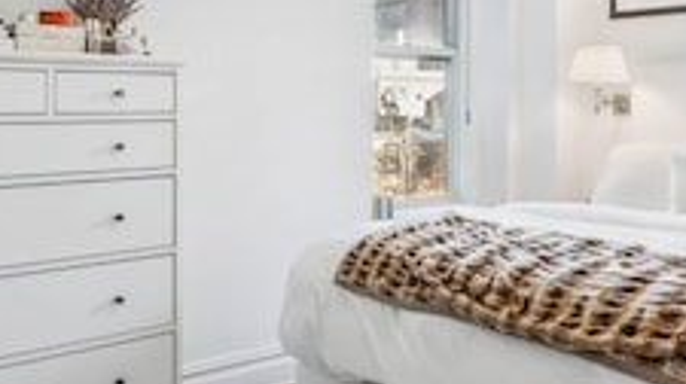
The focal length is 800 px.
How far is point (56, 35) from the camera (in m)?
2.295
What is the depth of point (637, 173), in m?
3.354
